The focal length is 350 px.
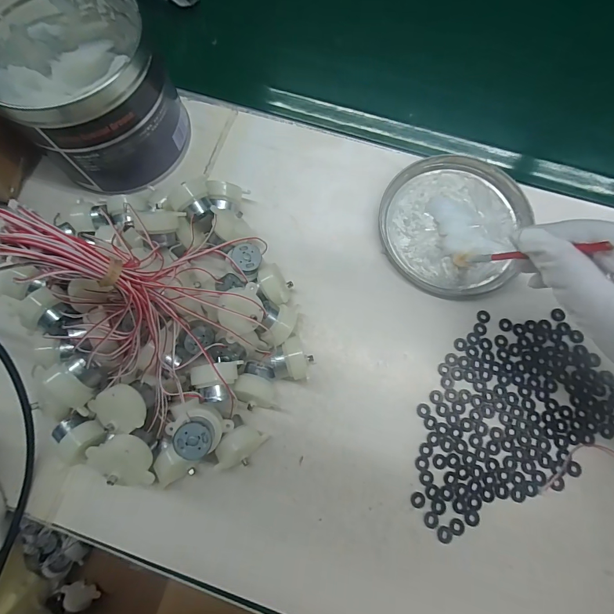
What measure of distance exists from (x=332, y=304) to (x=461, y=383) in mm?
121

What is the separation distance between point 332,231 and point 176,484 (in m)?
0.239

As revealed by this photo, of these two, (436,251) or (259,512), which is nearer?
(259,512)

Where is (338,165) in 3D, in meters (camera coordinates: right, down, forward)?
(0.030, -0.134, 0.328)

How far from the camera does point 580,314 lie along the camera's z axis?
0.660ft

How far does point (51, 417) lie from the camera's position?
0.255 metres

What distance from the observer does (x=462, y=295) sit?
0.979 ft

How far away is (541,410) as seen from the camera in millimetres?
275

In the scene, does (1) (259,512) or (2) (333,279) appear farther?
(2) (333,279)

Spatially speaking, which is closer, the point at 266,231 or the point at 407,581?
the point at 407,581

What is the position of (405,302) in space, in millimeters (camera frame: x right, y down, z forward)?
(85, -5, 298)

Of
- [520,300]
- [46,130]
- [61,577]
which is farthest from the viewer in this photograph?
[61,577]

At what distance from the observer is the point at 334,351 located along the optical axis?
11.41 inches

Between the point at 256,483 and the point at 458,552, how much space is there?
0.150m

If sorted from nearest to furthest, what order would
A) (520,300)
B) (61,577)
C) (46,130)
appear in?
1. (46,130)
2. (520,300)
3. (61,577)

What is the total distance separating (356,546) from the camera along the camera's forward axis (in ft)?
0.830

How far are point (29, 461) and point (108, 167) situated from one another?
23.5 centimetres

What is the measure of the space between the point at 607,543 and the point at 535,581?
2.38 inches

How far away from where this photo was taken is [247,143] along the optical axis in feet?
1.092

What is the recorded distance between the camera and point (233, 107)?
346 millimetres

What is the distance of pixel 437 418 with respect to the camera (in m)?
0.275

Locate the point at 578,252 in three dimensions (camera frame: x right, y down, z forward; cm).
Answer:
(15.3, -3.1, 19.7)

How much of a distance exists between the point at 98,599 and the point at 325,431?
41.3 cm
